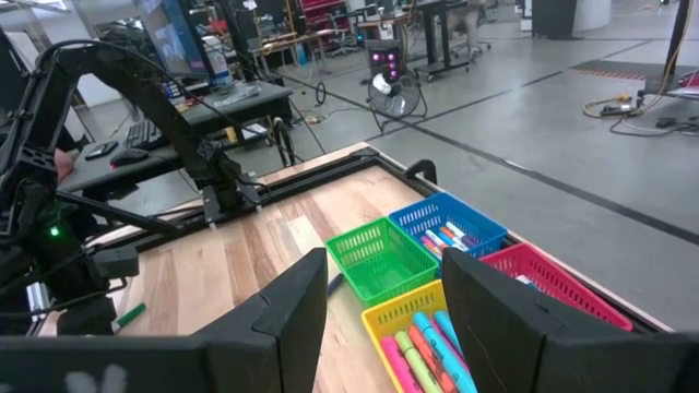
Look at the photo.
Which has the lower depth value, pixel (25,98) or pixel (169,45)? Pixel (25,98).
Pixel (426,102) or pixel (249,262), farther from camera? Pixel (426,102).
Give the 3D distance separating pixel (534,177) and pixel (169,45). 214.0 centimeters.
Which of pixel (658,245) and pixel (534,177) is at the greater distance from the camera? Pixel (534,177).
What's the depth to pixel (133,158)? 108.2 centimeters.
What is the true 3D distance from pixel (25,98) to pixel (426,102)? 379.7 centimeters.
